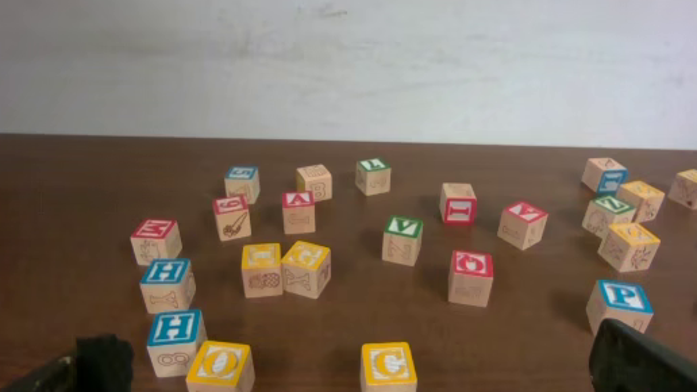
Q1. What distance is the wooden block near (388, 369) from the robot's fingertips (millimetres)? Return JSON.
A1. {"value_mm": 180}

